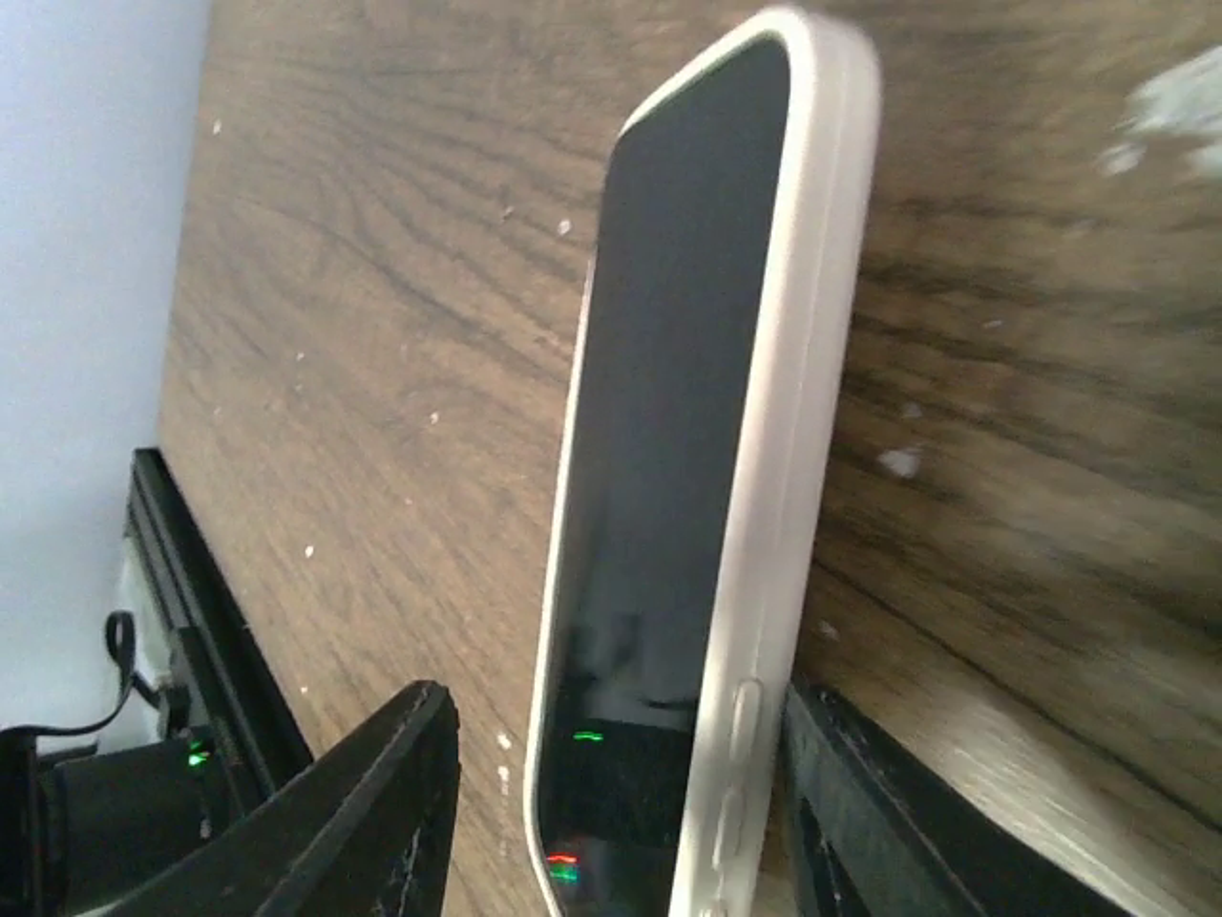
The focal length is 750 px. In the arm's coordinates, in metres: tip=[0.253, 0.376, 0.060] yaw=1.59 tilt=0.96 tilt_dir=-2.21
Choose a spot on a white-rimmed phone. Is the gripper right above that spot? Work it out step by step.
White-rimmed phone: at (722, 268)
Where the gripper would land: (665, 716)
Offset right in the image ≈ 0.011 m
Offset up in the image ≈ 0.059 m
Image right, in the arm's axes = (cos(yaw), sin(yaw)) = (cos(1.59), sin(1.59)) = (-0.019, 1.000)
Image up, in the arm's axes = (-sin(yaw), cos(yaw)) = (-1.000, -0.019)
Move = offset right * image right + offset up * image up = 0.011 * (-0.019, 1.000) + 0.059 * (-1.000, -0.019) = (-0.059, 0.010) m
Target = tip + move = (0.253, 0.376) + (-0.059, 0.010) = (0.194, 0.386) m
Distance to move = sqrt((-0.059)^2 + 0.010^2) = 0.060 m
Lined up (within 0.02 m)? 0.060 >= 0.02, so no
